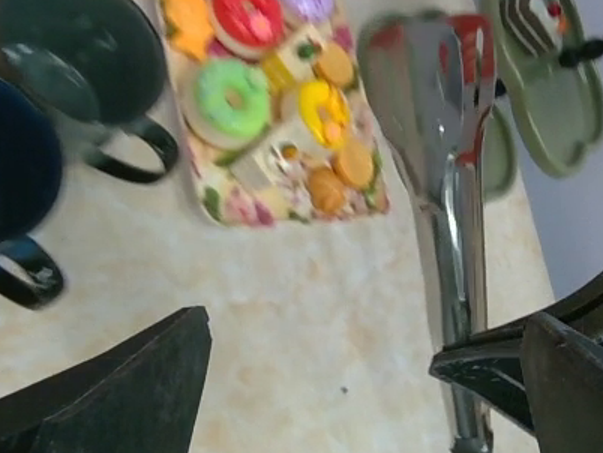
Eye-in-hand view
the doughnut at (245, 6) observed depth	0.467 m
the tray at (275, 191) lateral offset from the jaws	left 0.071 m
left or right from the jaws to the doughnut at (245, 6)	left
remaining stroke from the gripper tips to the tray at (275, 191)	0.268 m
